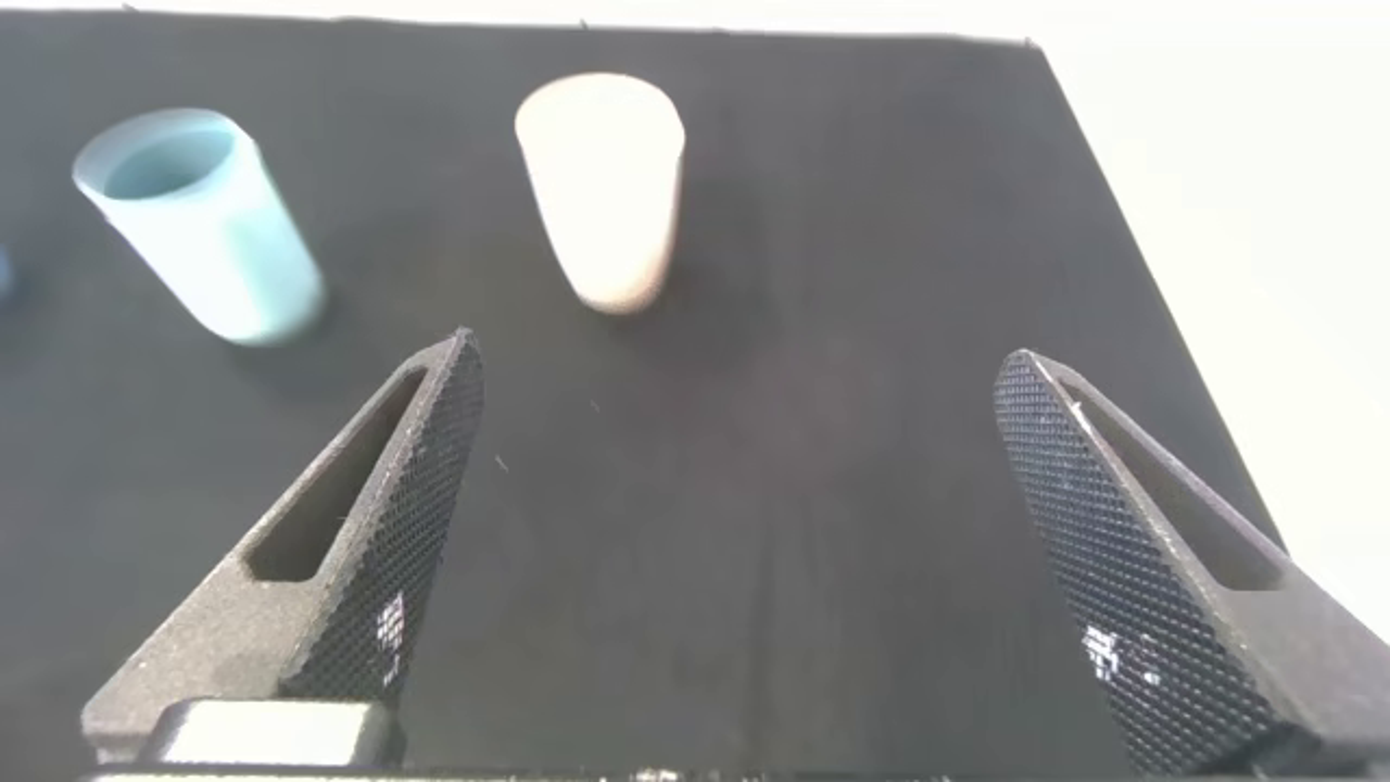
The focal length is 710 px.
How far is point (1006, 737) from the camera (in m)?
0.29
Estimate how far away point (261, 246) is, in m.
0.36
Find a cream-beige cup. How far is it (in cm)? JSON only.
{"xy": [602, 187], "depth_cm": 33.9}
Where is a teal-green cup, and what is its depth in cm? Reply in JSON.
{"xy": [200, 222], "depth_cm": 32.9}
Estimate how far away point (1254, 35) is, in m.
0.62
